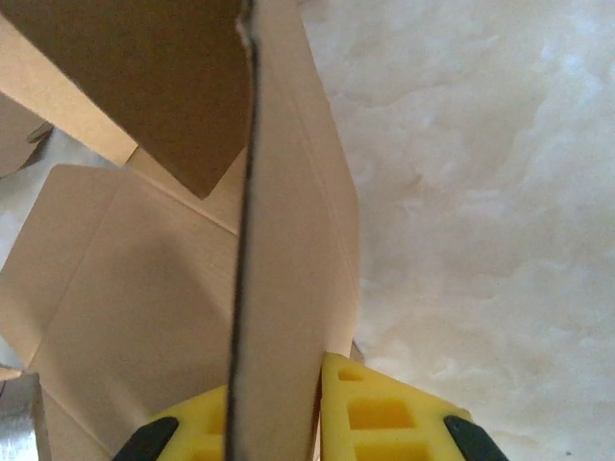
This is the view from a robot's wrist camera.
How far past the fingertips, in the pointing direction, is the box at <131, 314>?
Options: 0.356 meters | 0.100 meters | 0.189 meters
0.100 meters
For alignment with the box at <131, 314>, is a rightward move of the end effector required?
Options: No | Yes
No
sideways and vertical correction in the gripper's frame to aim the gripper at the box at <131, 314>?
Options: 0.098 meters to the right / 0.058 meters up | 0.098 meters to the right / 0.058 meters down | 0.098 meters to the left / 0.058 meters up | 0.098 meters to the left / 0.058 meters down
0.098 meters to the left / 0.058 meters down
